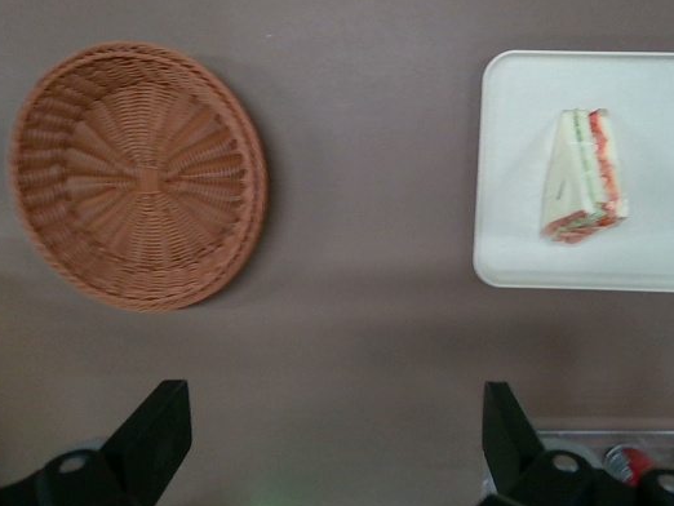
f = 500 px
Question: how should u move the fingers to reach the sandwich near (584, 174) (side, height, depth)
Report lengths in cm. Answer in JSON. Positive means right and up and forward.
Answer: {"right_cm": 21.5, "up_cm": 5.0, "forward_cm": 33.5}

